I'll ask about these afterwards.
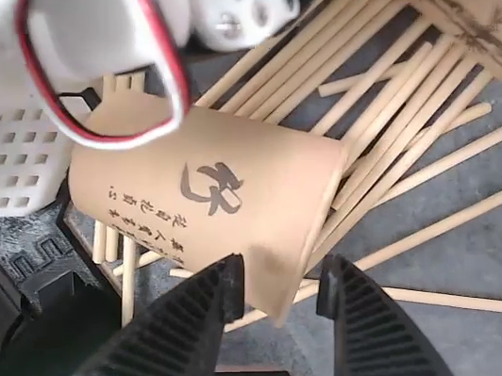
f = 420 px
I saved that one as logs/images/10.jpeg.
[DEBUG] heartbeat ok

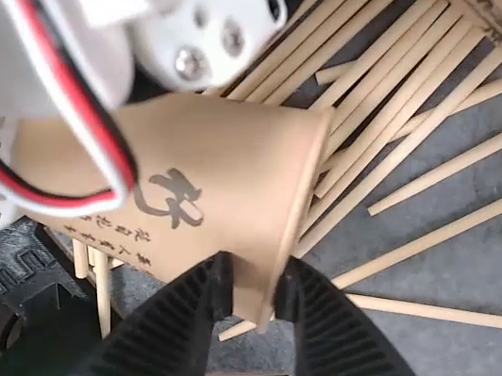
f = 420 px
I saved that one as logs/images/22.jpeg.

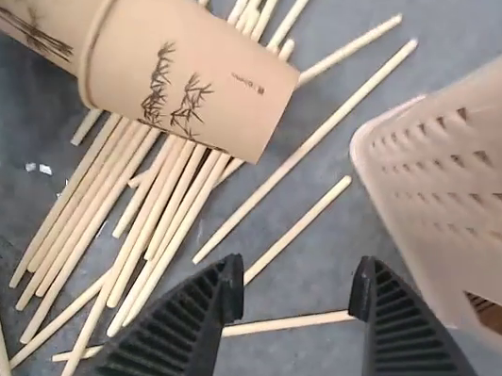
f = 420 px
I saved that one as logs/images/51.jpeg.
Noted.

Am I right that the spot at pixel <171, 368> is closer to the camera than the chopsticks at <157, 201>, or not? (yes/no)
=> Yes
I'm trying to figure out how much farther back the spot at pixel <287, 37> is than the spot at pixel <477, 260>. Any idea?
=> About 9.2 cm
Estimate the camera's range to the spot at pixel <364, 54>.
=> About 26.5 cm
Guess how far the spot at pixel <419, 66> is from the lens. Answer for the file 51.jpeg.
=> About 26.5 cm
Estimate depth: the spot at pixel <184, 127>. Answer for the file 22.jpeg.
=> About 14.9 cm
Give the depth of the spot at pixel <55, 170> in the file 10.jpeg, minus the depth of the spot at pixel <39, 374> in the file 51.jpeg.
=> -6.5 cm
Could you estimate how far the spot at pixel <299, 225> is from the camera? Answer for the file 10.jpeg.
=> About 14.5 cm
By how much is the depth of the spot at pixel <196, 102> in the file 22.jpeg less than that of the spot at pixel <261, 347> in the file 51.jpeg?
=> 11.0 cm
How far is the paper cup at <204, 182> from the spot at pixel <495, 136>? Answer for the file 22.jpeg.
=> About 11.8 cm
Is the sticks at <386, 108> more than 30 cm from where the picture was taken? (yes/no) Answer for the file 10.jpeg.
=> No
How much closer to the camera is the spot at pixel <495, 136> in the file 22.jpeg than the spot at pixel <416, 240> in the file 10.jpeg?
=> 3.5 cm
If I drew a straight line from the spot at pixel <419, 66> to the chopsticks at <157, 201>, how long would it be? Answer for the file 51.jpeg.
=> About 18.2 cm
